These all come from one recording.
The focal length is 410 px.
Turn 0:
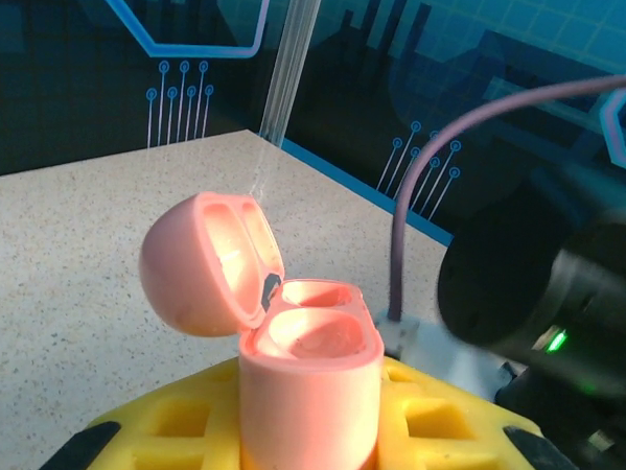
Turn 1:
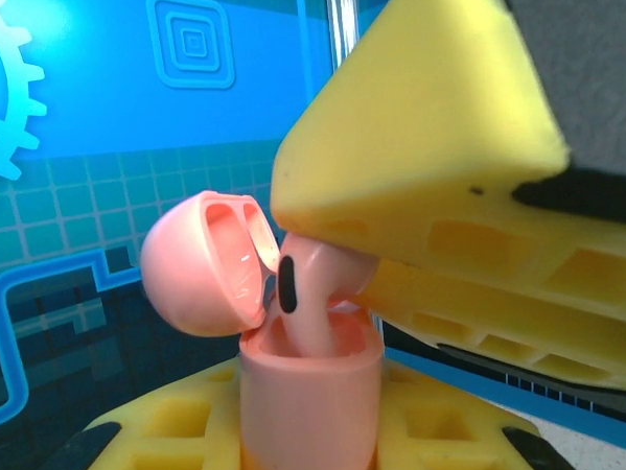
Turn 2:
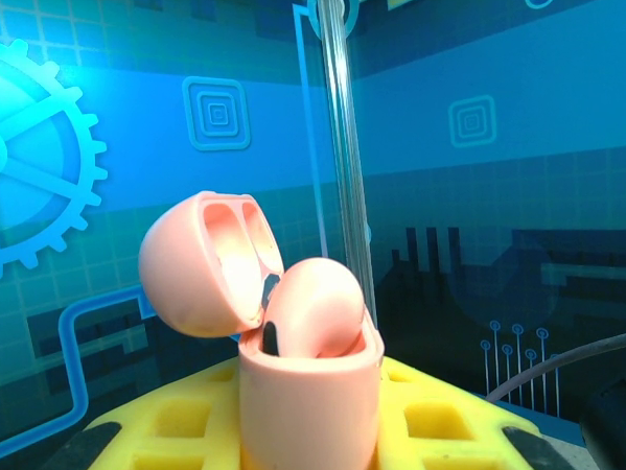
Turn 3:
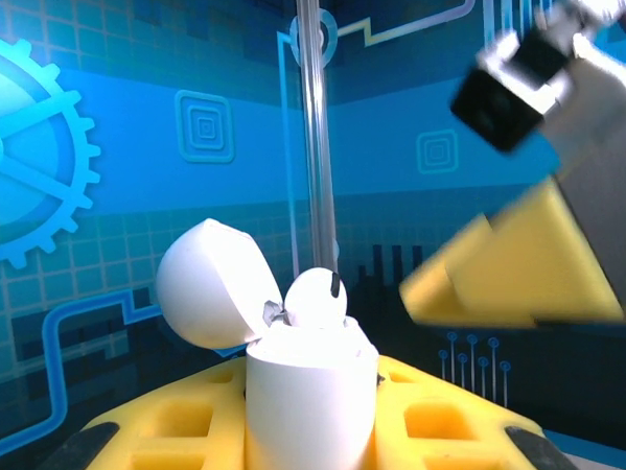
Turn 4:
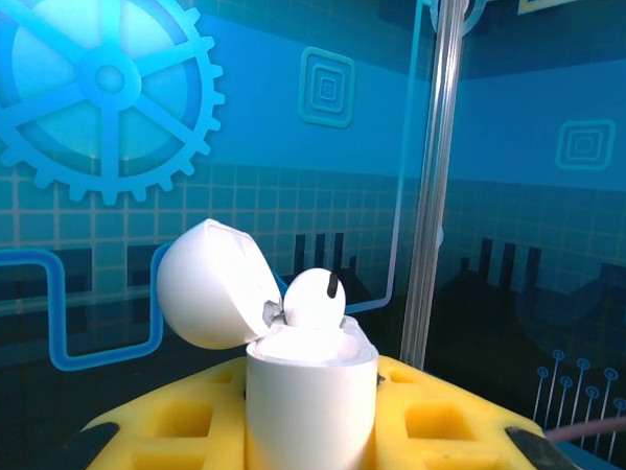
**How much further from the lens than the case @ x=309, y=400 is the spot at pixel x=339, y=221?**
around 664 millimeters

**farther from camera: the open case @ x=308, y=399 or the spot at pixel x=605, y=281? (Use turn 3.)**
the spot at pixel x=605, y=281

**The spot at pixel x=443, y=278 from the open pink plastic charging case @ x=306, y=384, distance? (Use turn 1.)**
around 33 millimeters

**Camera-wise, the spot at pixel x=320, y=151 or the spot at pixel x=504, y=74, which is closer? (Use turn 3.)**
the spot at pixel x=504, y=74

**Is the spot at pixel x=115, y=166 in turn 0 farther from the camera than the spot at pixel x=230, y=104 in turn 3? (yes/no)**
no

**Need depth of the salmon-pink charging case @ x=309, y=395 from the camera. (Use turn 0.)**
around 52 millimeters

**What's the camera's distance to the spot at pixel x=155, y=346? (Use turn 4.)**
around 544 millimeters

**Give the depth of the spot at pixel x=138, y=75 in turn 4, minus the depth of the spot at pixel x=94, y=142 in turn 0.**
-72 millimeters

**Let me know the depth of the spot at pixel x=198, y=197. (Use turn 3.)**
around 667 millimeters

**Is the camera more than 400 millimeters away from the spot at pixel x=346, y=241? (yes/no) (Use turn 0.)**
yes

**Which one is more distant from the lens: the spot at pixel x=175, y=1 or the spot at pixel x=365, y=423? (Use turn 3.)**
the spot at pixel x=175, y=1

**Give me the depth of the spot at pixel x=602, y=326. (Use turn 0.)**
around 123 millimeters

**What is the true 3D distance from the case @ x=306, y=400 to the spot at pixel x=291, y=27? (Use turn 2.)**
around 819 millimeters

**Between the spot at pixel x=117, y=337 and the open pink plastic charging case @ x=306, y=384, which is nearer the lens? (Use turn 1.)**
the open pink plastic charging case @ x=306, y=384

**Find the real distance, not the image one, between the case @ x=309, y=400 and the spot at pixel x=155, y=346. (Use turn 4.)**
around 548 millimeters

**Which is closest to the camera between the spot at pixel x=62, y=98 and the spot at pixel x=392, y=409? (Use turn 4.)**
the spot at pixel x=392, y=409

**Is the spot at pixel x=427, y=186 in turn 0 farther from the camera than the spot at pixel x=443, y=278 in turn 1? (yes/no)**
yes

